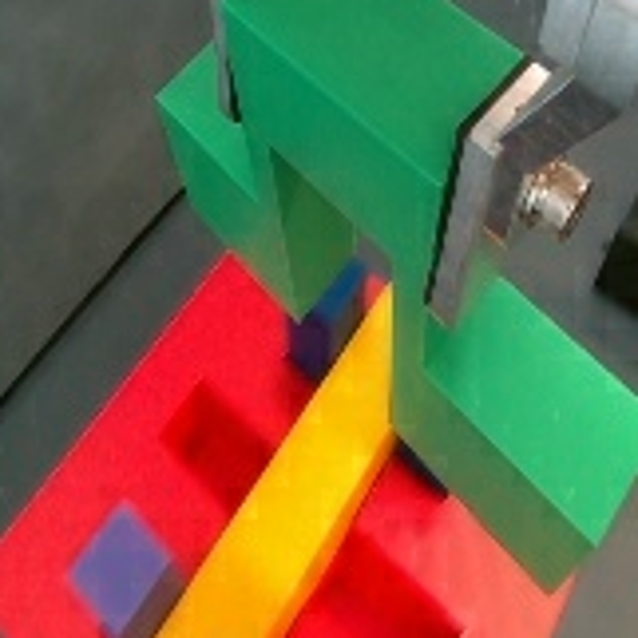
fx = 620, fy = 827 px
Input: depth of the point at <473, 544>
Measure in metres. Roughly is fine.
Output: 0.30 metres
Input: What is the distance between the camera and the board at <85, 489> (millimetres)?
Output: 316 millimetres
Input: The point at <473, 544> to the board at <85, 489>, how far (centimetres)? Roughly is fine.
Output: 19 centimetres
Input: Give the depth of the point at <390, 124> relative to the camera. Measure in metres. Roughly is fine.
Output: 0.13 metres
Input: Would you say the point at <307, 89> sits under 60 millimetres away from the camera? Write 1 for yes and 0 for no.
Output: 0
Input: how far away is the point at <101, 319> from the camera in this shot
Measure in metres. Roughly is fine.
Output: 0.42 metres
